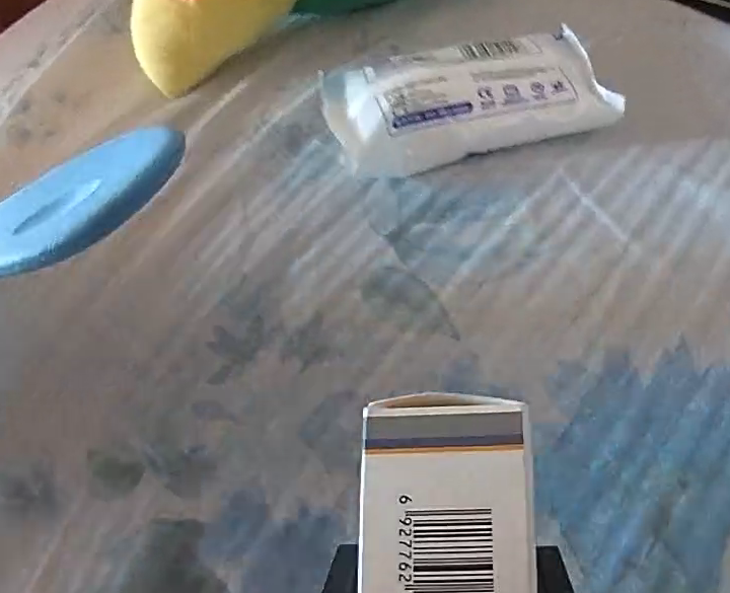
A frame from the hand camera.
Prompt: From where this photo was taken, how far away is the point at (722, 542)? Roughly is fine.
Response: 13 cm.

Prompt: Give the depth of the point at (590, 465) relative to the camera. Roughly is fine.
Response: 15 cm.

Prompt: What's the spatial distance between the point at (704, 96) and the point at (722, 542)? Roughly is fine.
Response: 19 cm.

